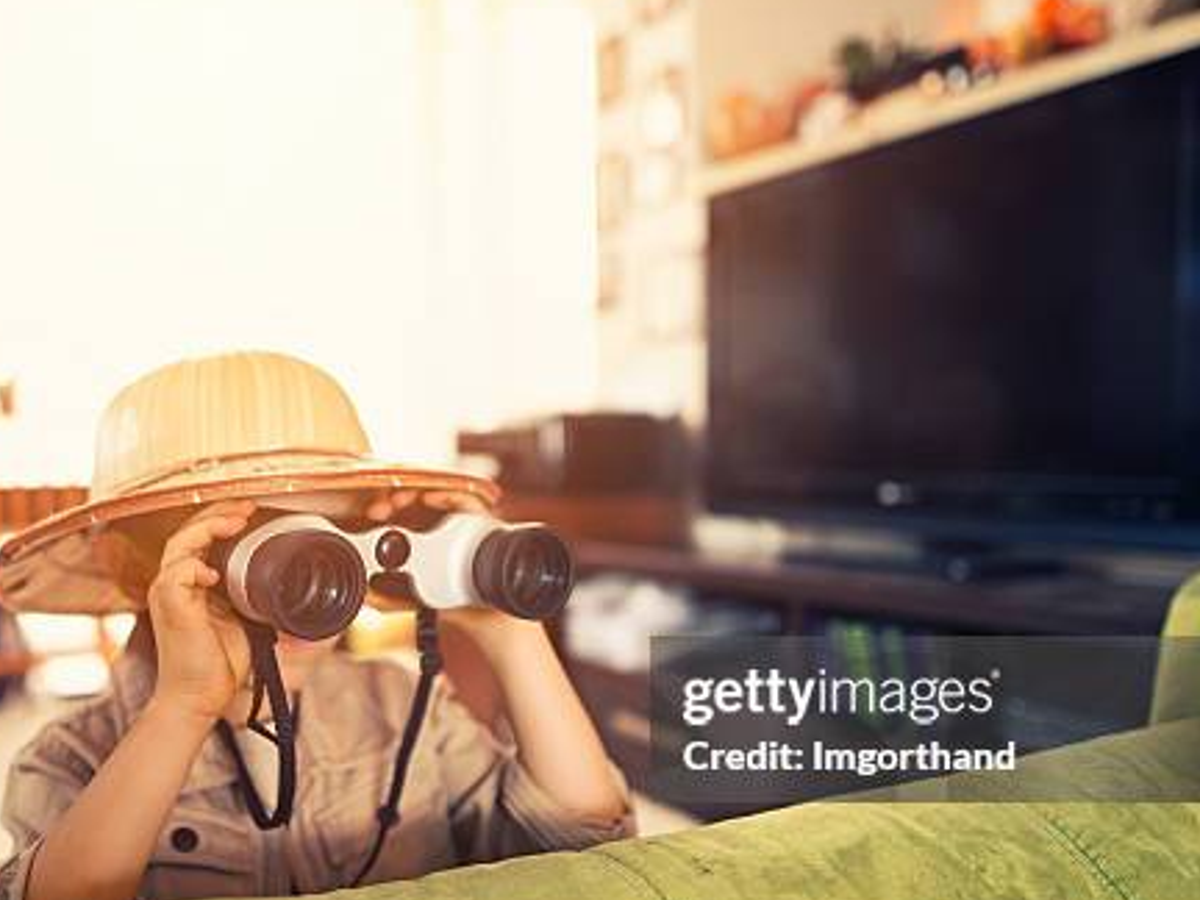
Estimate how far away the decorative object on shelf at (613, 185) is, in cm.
347.3
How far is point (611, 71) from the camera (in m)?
3.449
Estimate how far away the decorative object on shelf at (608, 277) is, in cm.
348.4
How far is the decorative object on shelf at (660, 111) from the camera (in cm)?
321.1
